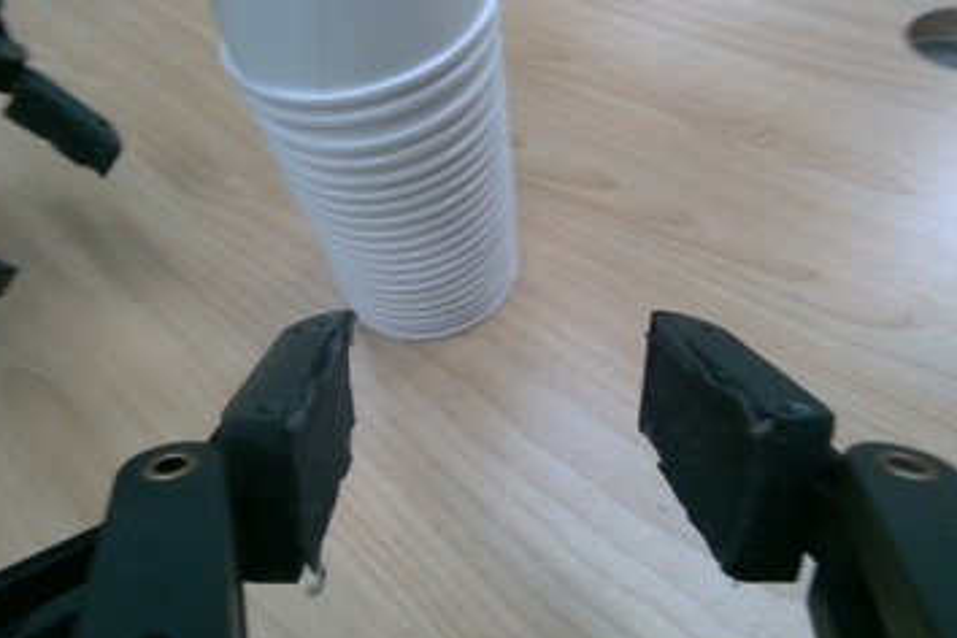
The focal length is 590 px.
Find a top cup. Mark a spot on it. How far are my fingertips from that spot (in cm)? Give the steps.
Where the fingertips would meet: at (496, 358), depth ≈ 11.2 cm
Top cup: at (317, 50), depth ≈ 12.7 cm
Ahead = object depth − fingertip depth = 12.7 − 11.2 = 1.5 cm
Right of the fingertips ≈ -3.7 cm
Down from the fingertips ≈ -6.6 cm
Straight-line distance = √(ahead² + right² + down²) = √(1.5² + (-3.7)² + (-6.6)²) = 7.7 cm
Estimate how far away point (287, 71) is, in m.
0.132
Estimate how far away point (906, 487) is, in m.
0.061
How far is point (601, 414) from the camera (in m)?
0.198
